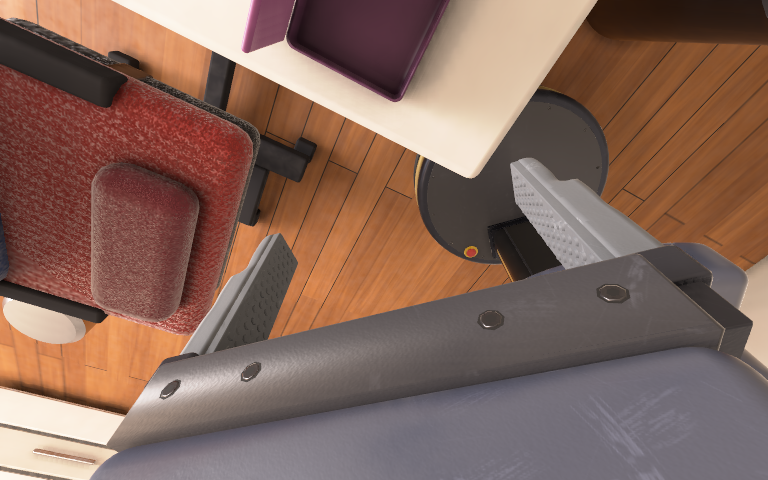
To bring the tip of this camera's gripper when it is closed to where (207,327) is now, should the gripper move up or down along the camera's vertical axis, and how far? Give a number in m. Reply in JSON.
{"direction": "down", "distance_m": 0.041}

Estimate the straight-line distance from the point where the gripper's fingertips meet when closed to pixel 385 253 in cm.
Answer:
130.2

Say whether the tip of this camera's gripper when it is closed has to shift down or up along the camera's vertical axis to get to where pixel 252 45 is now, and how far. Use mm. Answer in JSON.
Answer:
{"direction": "up", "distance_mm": 119}

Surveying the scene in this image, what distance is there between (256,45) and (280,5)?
0.180 ft

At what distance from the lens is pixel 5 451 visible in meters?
1.71

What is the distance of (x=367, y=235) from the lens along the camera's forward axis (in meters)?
1.41

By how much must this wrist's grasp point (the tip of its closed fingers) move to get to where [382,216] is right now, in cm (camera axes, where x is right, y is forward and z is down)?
(-1.1, 119.9, -8.7)

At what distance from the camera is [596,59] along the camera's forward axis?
3.416ft

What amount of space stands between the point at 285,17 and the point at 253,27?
101mm

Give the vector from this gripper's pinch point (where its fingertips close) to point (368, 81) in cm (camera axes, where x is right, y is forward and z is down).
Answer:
(-2.2, 21.3, -16.9)

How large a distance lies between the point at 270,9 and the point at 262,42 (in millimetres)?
22

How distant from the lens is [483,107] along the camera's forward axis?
39.0cm

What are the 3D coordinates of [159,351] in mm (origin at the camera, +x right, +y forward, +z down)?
(-1266, 1832, 629)

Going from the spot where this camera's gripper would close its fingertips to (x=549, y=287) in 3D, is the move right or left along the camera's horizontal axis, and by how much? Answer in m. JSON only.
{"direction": "right", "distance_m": 0.026}

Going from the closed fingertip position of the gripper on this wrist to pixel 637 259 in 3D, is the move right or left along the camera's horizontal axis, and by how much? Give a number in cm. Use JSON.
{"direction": "right", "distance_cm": 4.2}

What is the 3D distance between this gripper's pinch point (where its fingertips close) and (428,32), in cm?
27.7

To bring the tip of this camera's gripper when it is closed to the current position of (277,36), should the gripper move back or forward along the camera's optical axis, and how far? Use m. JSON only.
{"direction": "forward", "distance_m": 0.128}

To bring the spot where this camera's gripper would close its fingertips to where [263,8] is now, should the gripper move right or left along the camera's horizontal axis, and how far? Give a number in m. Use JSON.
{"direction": "left", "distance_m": 0.083}

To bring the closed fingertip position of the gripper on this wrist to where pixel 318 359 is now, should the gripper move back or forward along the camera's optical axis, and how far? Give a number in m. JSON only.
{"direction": "back", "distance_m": 0.090}

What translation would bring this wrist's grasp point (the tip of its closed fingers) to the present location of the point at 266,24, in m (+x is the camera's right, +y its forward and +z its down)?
(-0.089, 0.078, -0.144)
